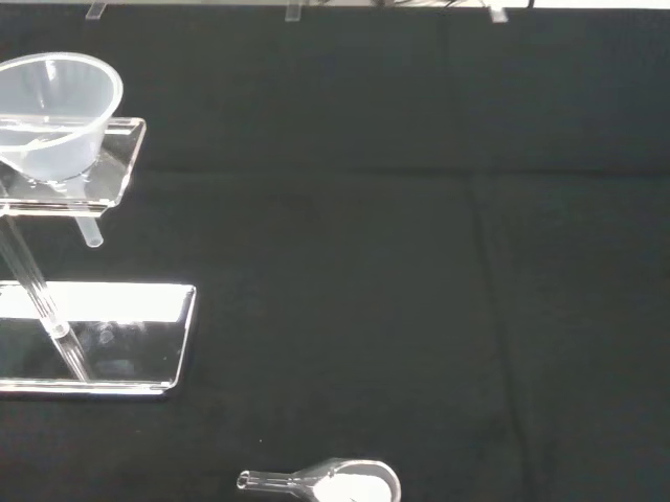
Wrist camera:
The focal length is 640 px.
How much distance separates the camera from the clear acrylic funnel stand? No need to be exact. about 20 inches
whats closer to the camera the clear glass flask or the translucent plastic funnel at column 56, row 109 the translucent plastic funnel
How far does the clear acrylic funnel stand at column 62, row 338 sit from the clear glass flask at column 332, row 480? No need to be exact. about 9 inches
